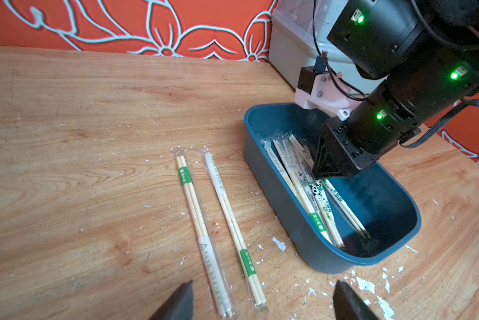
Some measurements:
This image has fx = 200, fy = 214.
Before grasping the blue storage box near (382,203), should you move the gripper right? Reply YES or NO.
YES
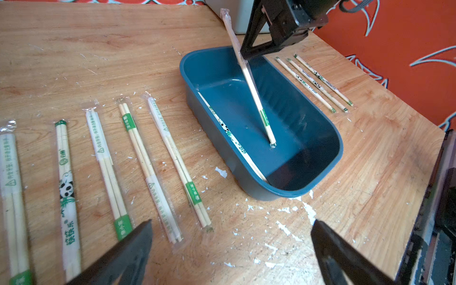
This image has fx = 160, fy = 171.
Before grasping the blue storage box near (295,165), should you move the gripper right? Reply YES or NO.
YES
